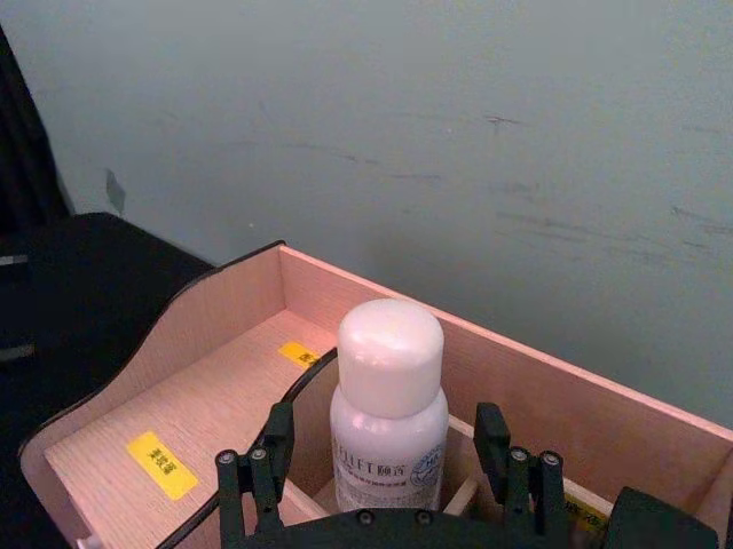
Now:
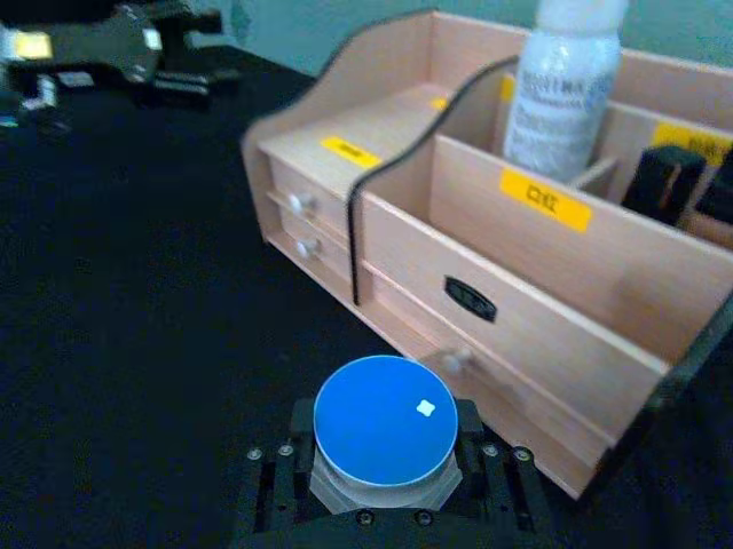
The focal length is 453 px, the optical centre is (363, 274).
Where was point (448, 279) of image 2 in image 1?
out of view
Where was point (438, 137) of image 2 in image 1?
hidden
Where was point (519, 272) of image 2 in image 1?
out of view
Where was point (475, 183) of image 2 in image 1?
hidden
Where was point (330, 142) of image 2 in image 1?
[140, 444]
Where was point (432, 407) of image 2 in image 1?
out of view
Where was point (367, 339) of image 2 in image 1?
out of view
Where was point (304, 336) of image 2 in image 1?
out of view
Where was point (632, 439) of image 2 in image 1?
out of view
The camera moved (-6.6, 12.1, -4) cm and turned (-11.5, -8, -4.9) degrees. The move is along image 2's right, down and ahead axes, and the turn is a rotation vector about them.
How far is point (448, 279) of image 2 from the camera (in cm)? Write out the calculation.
Same point in image 1: out of view, so can't triangulate
Depth by eye ≈ 21.7 cm
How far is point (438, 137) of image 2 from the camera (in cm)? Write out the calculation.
Same point in image 1: hidden, so can't triangulate
Depth by eye ≈ 25.8 cm
